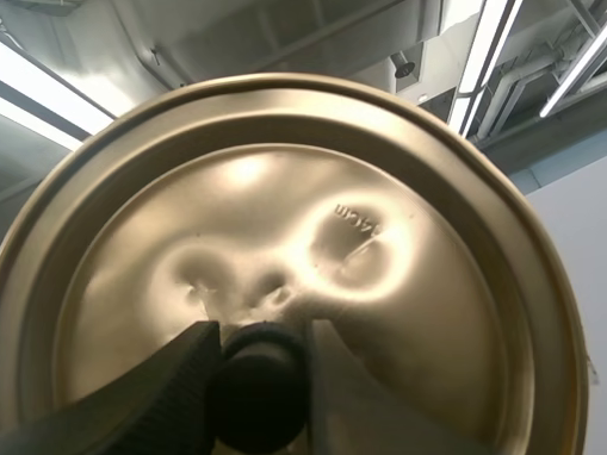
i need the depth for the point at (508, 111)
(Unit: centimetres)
426 cm
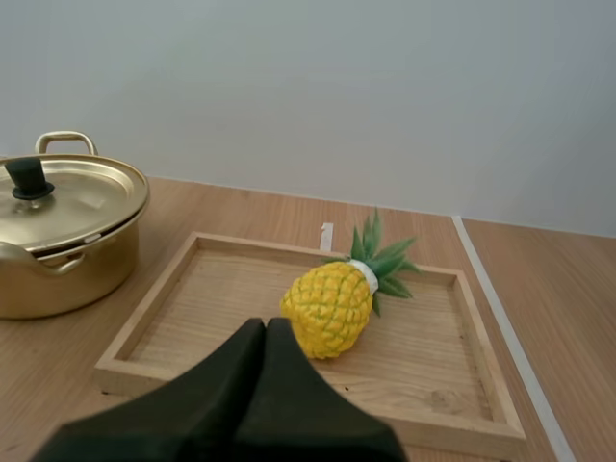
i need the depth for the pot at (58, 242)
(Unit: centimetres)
24 cm
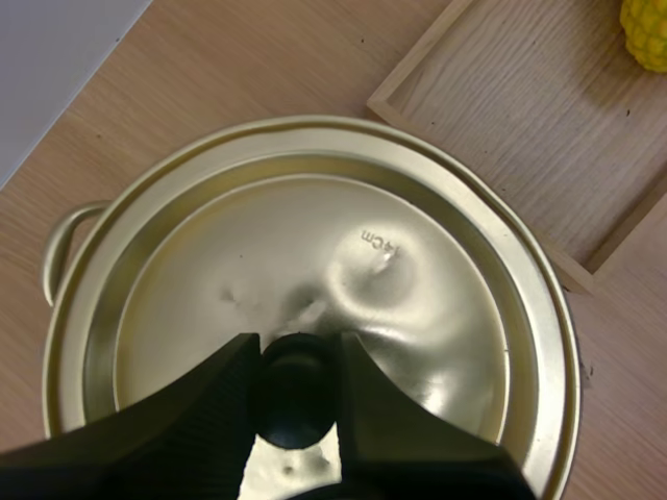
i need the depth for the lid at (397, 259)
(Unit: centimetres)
14 cm
